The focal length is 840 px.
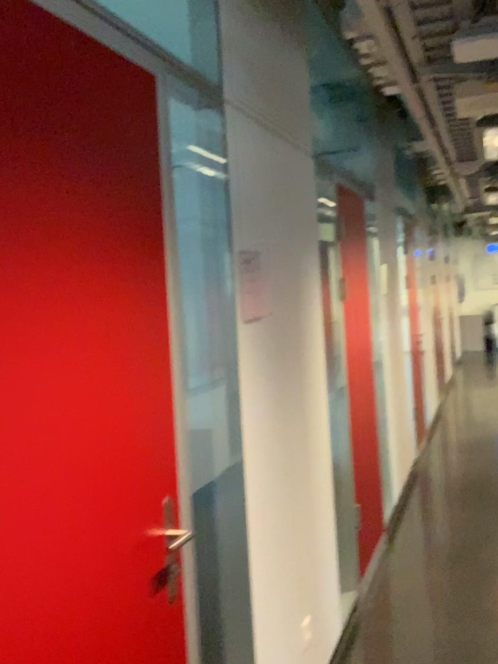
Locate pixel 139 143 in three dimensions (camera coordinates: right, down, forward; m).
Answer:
(-0.24, -0.42, 1.84)

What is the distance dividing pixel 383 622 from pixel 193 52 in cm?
277

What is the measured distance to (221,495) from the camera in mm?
2402

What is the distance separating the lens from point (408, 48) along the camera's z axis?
263 centimetres

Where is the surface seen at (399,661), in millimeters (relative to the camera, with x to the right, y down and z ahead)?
(625, 1363, 3595)

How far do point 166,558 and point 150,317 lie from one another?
53 cm

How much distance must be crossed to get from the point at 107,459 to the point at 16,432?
338 mm

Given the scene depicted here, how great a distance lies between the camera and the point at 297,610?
3.08 meters

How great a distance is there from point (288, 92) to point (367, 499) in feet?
7.92

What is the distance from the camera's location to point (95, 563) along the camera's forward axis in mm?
1588

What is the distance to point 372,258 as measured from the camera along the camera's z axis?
15.9ft

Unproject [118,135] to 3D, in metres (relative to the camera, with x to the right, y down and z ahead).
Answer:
(-0.27, -0.41, 1.75)

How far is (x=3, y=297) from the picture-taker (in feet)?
4.28

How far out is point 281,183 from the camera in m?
3.10

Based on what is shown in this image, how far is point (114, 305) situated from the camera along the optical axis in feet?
5.56

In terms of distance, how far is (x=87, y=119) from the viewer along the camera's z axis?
161 centimetres

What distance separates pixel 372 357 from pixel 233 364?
2398 millimetres

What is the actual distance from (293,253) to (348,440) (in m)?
1.52
